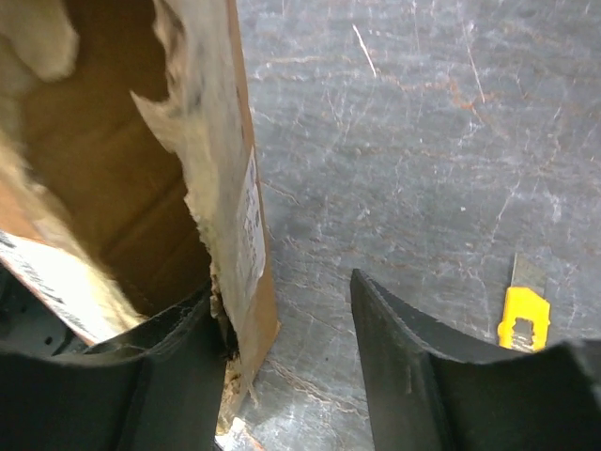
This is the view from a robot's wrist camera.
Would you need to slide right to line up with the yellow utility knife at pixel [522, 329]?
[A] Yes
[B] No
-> A
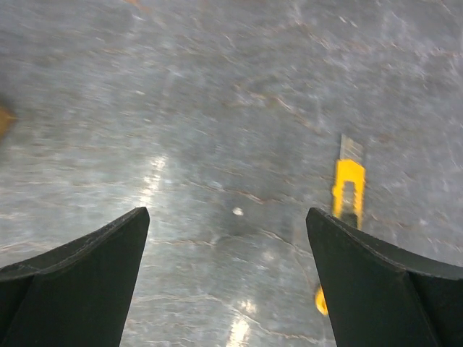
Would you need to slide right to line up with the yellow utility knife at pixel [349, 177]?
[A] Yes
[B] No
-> A
